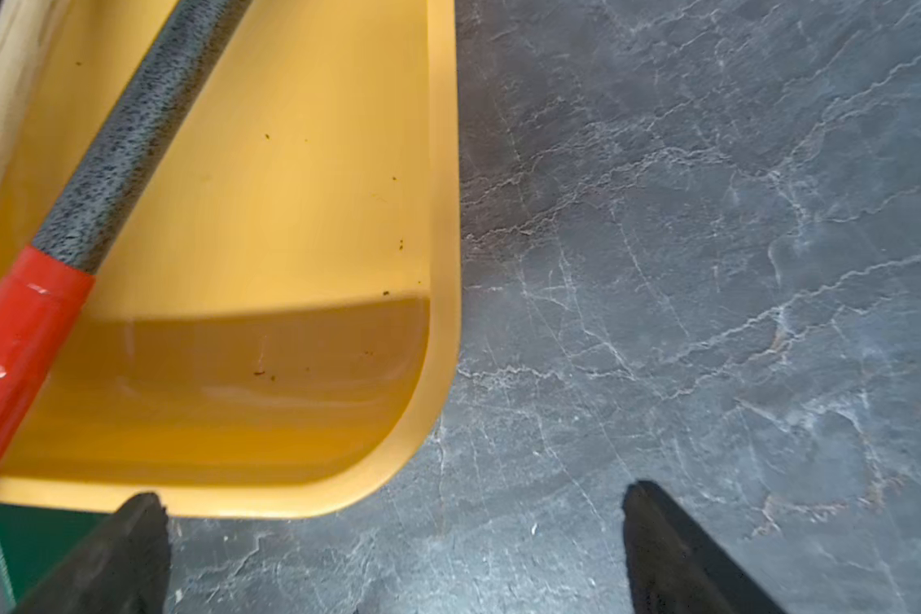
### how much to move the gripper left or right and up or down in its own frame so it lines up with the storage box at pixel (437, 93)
1.2 cm to the right; 5.0 cm up

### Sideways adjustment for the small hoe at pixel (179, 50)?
7.7 cm to the left

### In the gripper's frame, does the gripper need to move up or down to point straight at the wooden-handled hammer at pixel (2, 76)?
up

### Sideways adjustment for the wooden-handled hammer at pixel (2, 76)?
15.7 cm to the left

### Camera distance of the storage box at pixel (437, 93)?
15.6 cm

